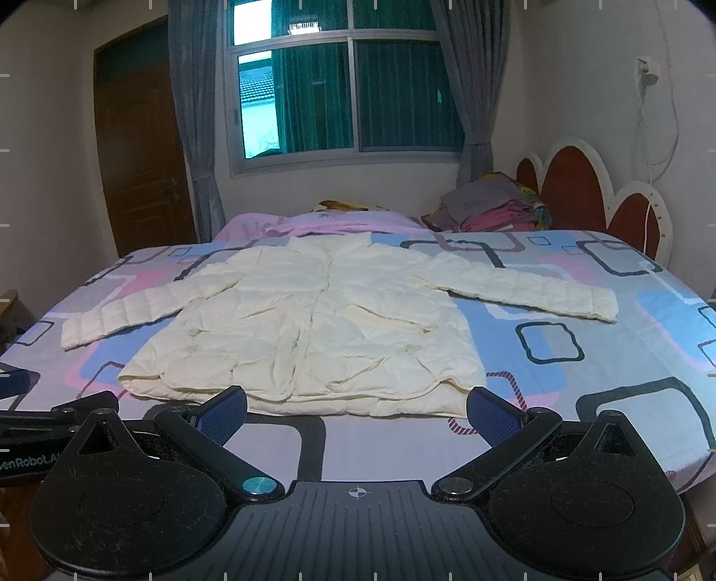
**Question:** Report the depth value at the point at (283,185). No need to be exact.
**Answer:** 2.1 meters

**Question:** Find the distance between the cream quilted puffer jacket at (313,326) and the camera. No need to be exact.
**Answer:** 0.5 meters

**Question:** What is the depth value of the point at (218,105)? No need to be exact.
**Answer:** 1.8 meters

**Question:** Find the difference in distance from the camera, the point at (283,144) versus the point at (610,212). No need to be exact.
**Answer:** 0.9 meters

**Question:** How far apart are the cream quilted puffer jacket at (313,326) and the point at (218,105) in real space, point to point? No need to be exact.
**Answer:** 2.1 meters

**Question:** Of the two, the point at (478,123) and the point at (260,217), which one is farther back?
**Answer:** the point at (478,123)

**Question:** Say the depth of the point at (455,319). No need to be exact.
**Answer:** 0.5 meters

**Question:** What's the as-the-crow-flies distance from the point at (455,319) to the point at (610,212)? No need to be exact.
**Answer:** 1.2 meters

